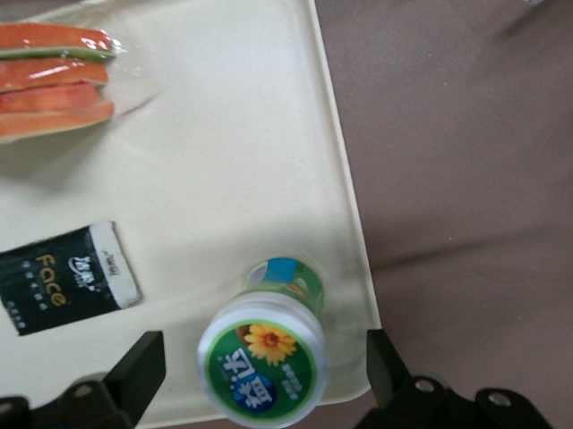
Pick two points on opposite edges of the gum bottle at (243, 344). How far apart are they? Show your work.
Real size ≈ 5.1 cm
Opposite edges: (198, 346), (323, 341)
Apparent size = √((323 − 198)² + (346 − 341)²) = 125 px
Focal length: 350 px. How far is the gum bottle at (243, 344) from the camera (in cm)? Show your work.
Depth = focal length × real size ÷ apparent size = 350 × 5.1 ÷ 125 = 14.3 cm
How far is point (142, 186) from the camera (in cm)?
21.6
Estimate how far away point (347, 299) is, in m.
0.214
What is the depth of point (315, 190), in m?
0.206
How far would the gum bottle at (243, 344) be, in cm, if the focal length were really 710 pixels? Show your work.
Depth = focal length × real size ÷ apparent size = 710 × 5.1 ÷ 125 = 29.0 cm
